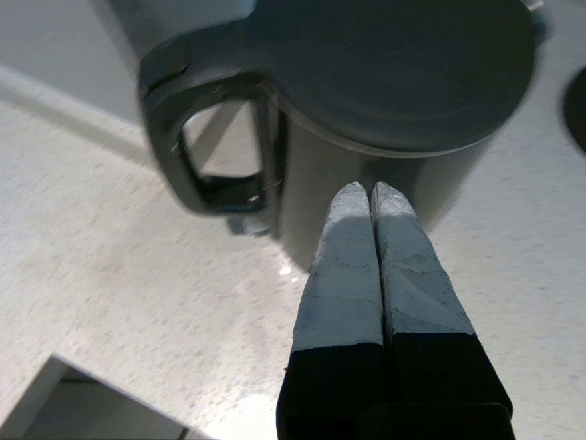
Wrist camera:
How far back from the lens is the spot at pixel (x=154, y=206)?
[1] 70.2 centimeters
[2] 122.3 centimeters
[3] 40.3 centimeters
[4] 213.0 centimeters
3
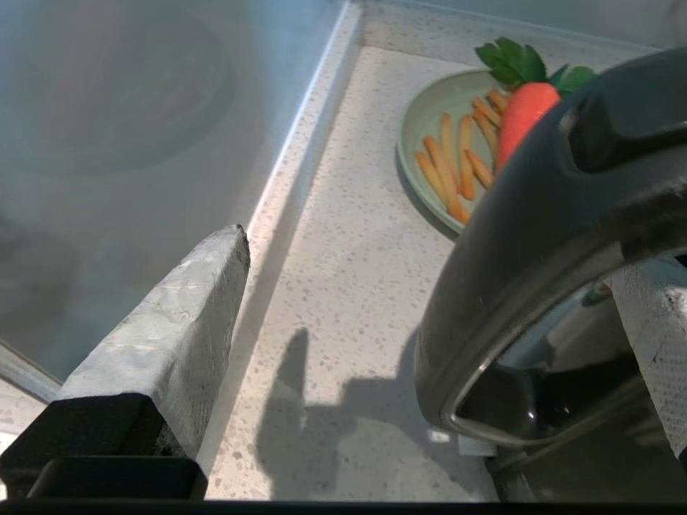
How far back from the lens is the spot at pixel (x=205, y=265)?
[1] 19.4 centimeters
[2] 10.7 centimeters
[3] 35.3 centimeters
2
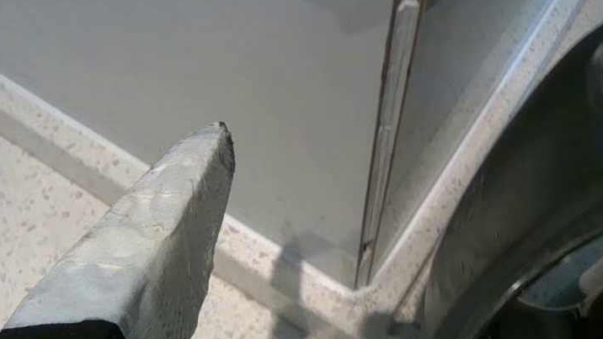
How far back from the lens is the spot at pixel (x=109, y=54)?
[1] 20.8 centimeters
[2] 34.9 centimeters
1
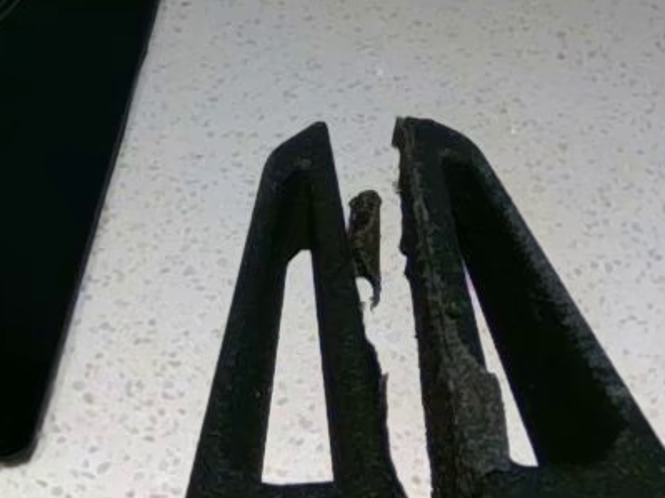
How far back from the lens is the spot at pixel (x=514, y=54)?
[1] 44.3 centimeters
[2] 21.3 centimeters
1
